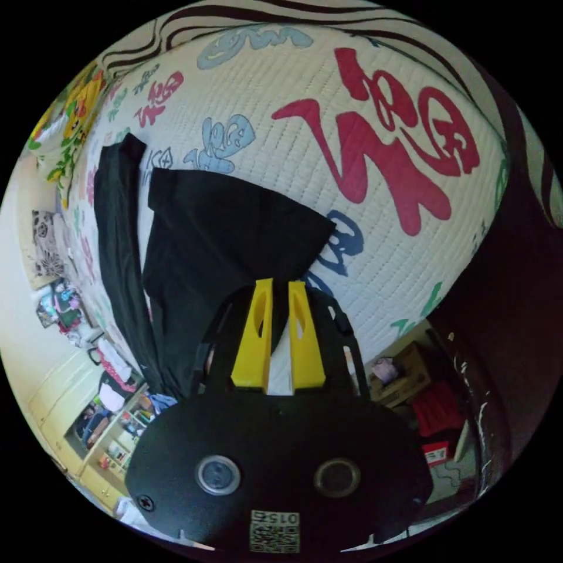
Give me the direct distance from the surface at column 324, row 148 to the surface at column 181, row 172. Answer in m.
~0.149 m
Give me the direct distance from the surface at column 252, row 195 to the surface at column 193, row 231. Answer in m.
~0.077 m
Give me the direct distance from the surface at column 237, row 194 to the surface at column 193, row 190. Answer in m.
~0.051 m
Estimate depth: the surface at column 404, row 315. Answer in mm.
~145 mm
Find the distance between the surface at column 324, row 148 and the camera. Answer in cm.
~10.1 cm
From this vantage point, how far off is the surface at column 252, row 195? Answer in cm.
~13.2 cm
